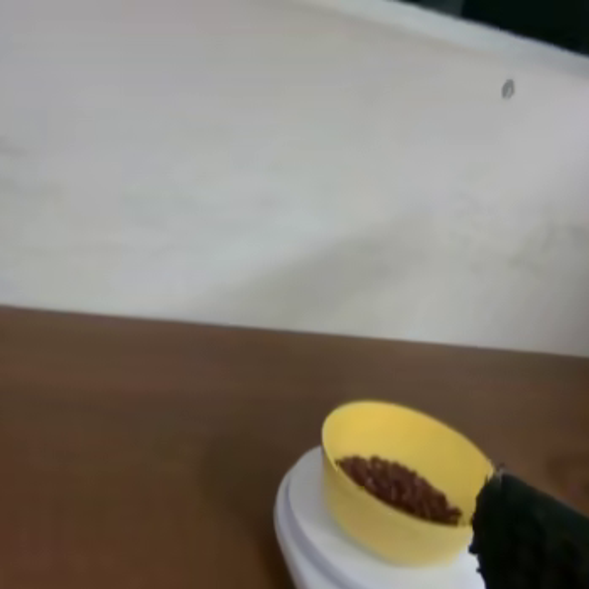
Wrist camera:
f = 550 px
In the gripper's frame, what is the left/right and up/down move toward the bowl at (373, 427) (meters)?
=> right 0.107; down 0.191
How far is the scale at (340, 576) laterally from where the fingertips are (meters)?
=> right 0.066
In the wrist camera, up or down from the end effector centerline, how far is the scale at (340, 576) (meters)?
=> down 0.218
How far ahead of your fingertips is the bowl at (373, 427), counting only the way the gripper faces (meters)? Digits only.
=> 0.258
